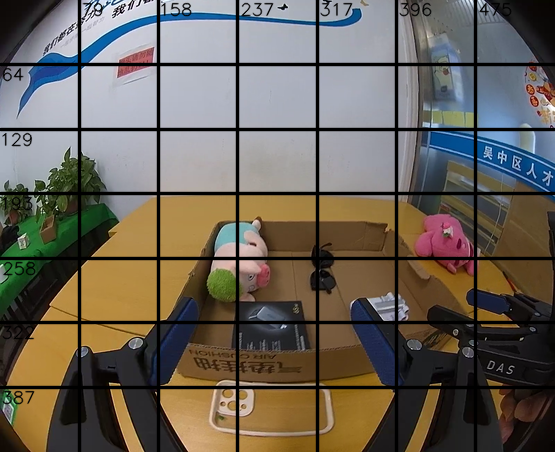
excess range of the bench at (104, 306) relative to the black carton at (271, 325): 2.2 in
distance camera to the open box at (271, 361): 8.3 in
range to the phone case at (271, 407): 8.4 in
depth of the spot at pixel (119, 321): 12.4 in
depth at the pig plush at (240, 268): 13.4 in
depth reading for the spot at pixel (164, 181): 38.7 in
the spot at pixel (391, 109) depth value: 35.2 in
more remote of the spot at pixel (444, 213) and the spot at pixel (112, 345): The spot at pixel (444, 213)
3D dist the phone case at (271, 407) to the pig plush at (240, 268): 8.6 in
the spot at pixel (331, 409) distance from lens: 8.1 in
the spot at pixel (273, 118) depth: 35.0 in
